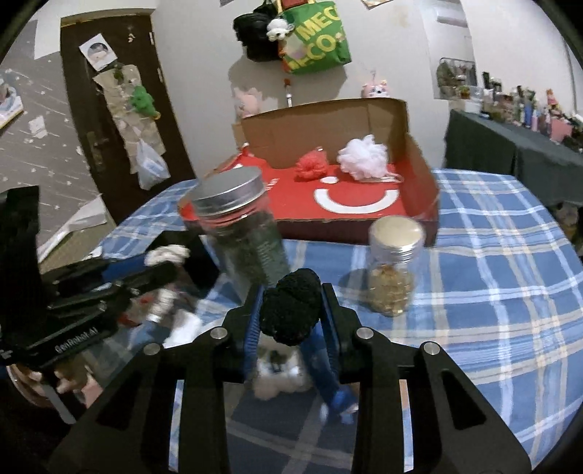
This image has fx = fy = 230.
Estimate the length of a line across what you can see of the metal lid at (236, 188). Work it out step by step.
Physical size ≈ 5.0 cm
Opposite edges: (192, 203), (262, 180)
Apparent size = sqrt((262 - 192)^2 + (203 - 180)^2) = 74 px
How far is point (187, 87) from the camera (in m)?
1.253
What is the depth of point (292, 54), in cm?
83.5
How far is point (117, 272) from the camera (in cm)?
14.4
